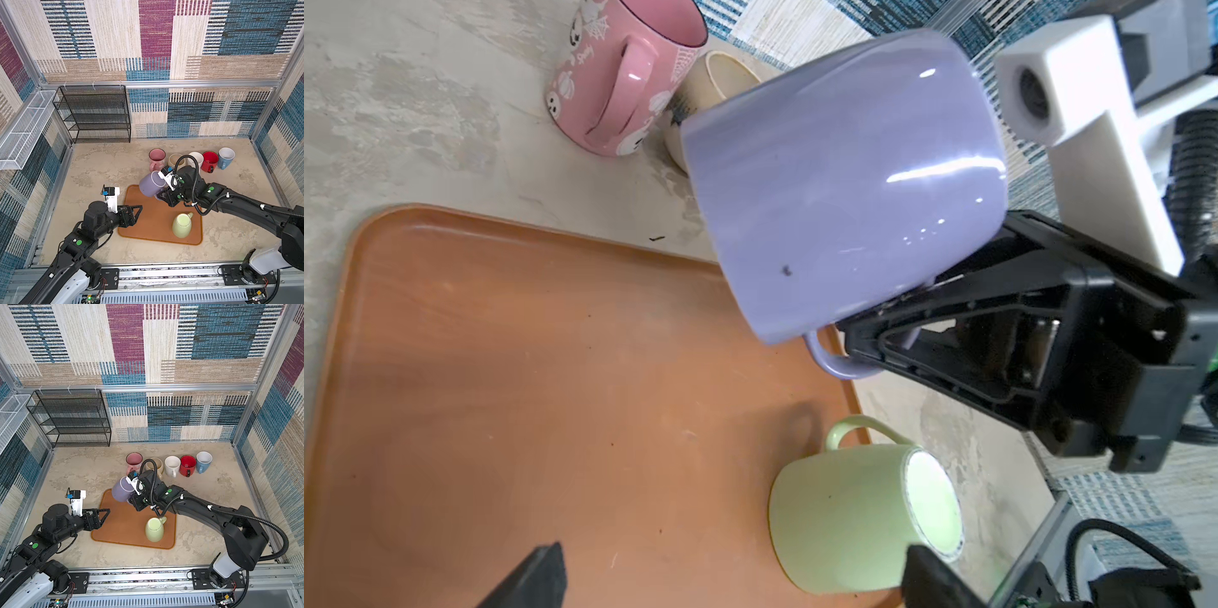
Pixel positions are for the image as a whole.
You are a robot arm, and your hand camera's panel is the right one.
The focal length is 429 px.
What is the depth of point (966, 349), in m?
0.193
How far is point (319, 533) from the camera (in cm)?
17.1
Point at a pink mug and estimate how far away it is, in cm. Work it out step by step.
Position in the image: (581, 73)
Endpoints: (569, 34), (683, 77)
Size in pixels = √((683 - 569)² + (77 - 34)²) = 122 px
Real size ≈ 8.3 cm
Distance from the camera = focal length · real size / size in pixels = 429 · 8.3 / 122 = 29.2 cm
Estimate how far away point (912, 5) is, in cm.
73.8
